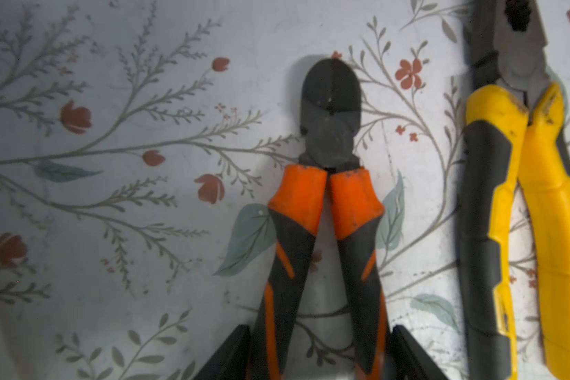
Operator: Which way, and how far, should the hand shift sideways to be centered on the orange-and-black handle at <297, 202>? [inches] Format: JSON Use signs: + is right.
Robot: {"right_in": -0.3}
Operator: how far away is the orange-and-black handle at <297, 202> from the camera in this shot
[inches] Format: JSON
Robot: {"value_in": 3.1}
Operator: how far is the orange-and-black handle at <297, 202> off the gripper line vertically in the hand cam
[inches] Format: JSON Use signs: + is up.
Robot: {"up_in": 2.1}
